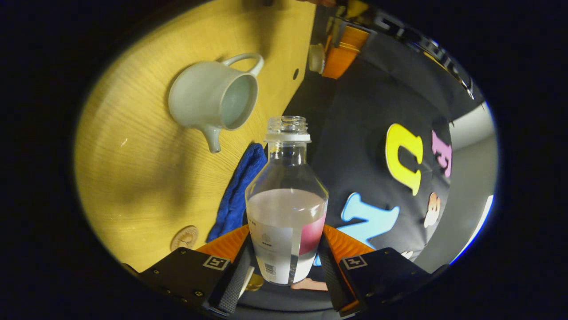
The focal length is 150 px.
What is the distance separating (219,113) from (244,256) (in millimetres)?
121

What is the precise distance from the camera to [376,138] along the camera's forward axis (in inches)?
19.29

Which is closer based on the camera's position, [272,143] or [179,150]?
[272,143]

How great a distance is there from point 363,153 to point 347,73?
41.5 centimetres

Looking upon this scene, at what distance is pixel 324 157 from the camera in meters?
0.476

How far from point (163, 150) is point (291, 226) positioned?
0.153 meters

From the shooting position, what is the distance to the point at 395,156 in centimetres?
46.1

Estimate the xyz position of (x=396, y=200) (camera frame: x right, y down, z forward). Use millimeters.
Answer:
(479, 179, 441)

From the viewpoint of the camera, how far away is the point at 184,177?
16.0 centimetres

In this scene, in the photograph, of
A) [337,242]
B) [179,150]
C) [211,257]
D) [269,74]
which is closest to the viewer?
[211,257]

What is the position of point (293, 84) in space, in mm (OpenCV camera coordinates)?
(32, -357, 477)

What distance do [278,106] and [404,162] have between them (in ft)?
1.977

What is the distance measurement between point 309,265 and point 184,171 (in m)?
0.197

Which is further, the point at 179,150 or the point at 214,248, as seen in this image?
the point at 179,150

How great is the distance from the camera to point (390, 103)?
459mm

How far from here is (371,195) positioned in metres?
0.442

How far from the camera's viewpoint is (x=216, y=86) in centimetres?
7.6

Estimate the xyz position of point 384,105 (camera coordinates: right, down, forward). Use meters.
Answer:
(0.450, -0.300, 0.466)

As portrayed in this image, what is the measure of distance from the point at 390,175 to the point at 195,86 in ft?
2.106

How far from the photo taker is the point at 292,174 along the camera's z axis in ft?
0.309

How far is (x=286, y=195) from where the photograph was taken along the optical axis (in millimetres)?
87

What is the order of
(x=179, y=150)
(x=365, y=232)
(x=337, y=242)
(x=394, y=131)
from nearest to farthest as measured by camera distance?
(x=337, y=242) < (x=179, y=150) < (x=365, y=232) < (x=394, y=131)
